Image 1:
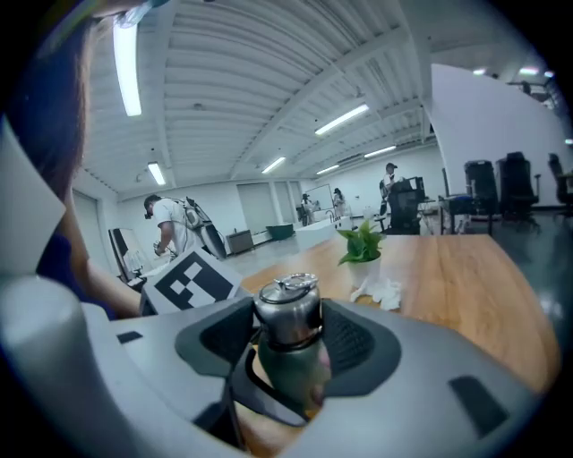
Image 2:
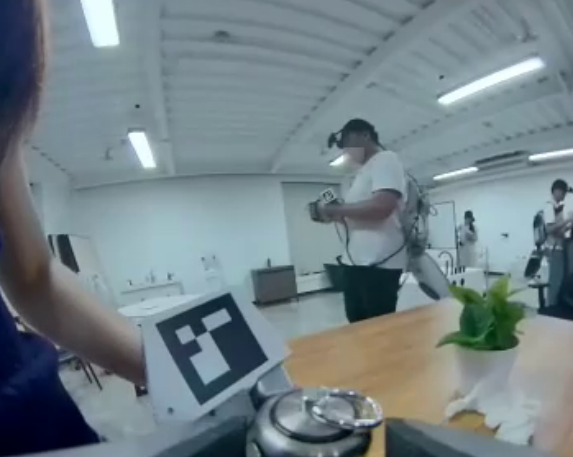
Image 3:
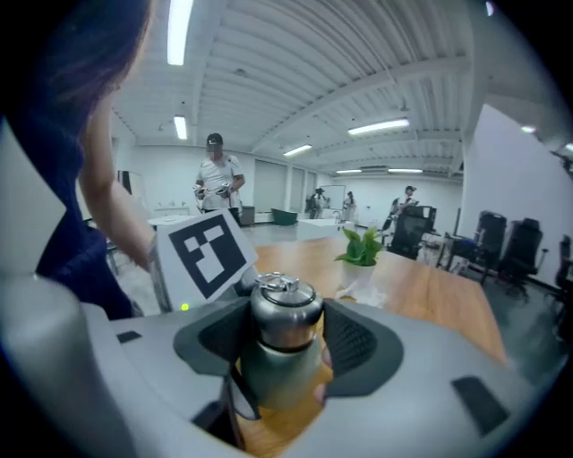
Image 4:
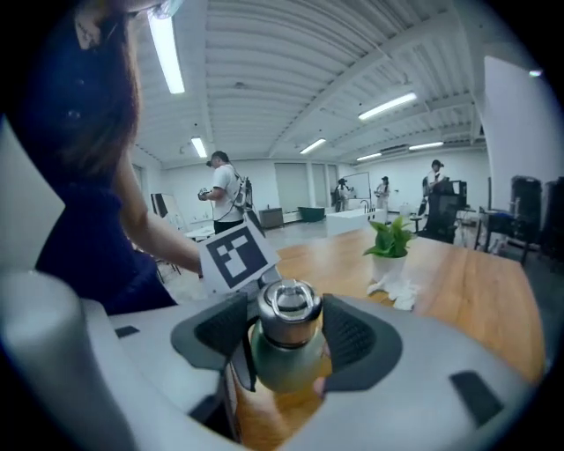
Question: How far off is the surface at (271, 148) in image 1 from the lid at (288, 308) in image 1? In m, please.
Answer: 3.75 meters.

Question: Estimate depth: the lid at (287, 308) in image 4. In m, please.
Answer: 0.08 meters.

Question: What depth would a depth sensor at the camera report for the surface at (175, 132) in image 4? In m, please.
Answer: 1.99 meters.

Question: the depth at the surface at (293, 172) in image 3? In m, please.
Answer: 4.74 meters.

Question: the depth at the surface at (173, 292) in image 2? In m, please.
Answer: 3.93 meters.

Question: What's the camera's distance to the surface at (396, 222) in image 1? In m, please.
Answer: 1.78 meters.

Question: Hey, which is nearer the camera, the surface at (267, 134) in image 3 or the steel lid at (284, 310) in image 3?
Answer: The steel lid at (284, 310) in image 3.

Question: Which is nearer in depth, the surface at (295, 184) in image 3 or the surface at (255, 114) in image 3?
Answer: The surface at (255, 114) in image 3.

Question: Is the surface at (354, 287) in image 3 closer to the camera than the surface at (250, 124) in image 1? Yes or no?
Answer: Yes.

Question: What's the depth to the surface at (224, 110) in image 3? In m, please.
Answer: 2.01 meters.

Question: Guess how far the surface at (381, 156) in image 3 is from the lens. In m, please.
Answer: 3.51 meters.

